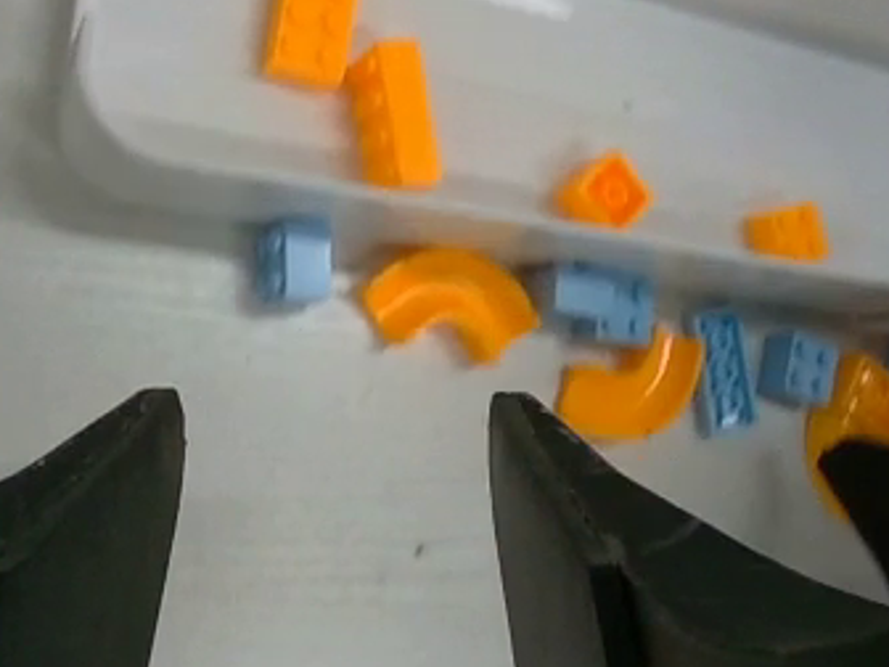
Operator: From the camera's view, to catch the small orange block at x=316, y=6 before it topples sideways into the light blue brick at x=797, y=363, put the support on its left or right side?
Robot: Right
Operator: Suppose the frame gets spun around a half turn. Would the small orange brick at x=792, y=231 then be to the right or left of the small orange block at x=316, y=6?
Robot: Left
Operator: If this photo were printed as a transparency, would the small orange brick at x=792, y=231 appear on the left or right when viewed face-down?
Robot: Left
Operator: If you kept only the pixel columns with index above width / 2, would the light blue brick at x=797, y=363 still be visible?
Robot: Yes
